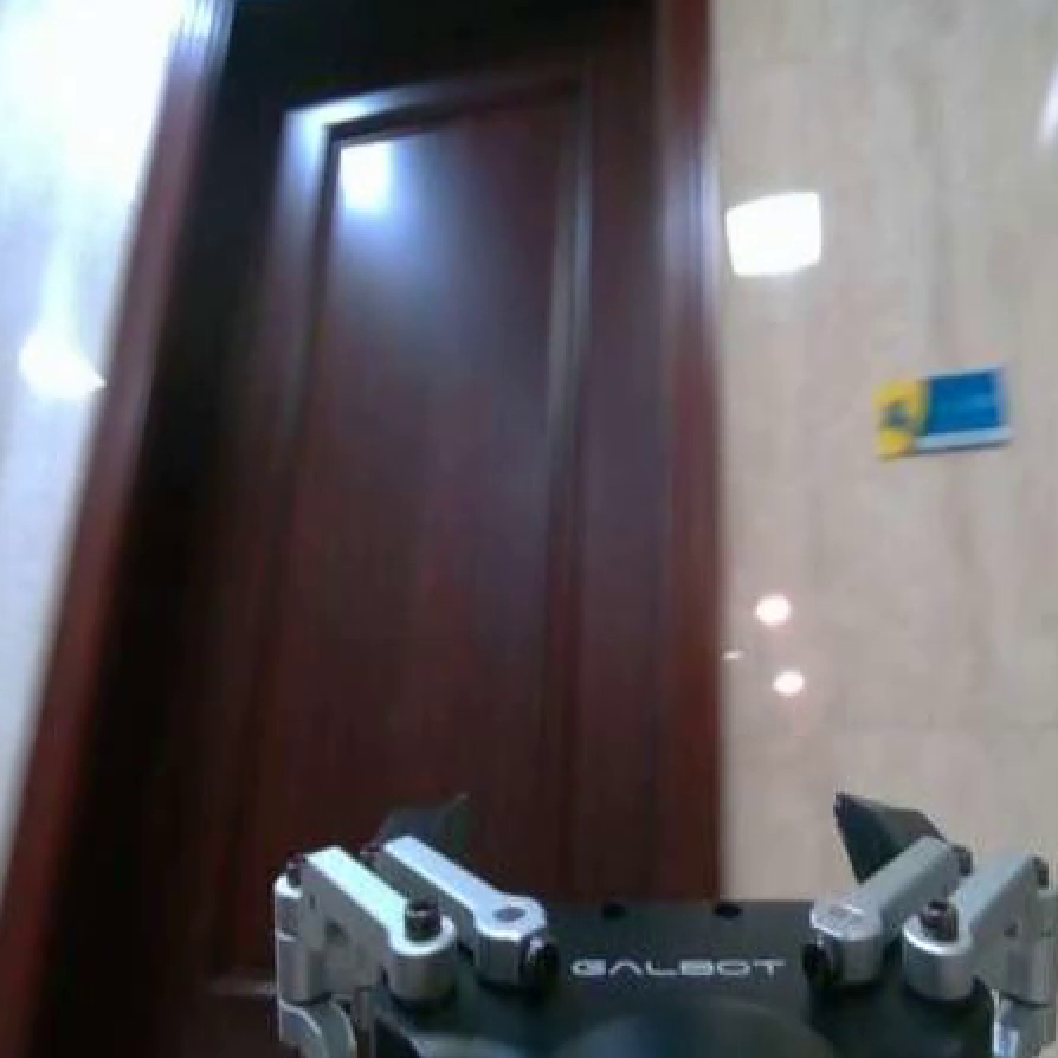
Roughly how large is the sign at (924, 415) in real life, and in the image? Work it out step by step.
Physical size ≈ 12.4 cm
Edge pixels: (877, 421), (1004, 405)
Size in pixels = √((1004 - 877)² + (421 - 405)²) = 128 px
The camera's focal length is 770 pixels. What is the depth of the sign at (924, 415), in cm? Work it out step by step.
Depth = focal length · physical size / size in pixels = 770 · 12.4 / 128 = 74.6 cm
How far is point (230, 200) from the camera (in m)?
1.163
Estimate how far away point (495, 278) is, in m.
1.063
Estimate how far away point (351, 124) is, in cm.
119.6
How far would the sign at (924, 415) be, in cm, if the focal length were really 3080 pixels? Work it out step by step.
Depth = focal length · physical size / size in pixels = 3080 · 12.4 / 128 = 298.4 cm
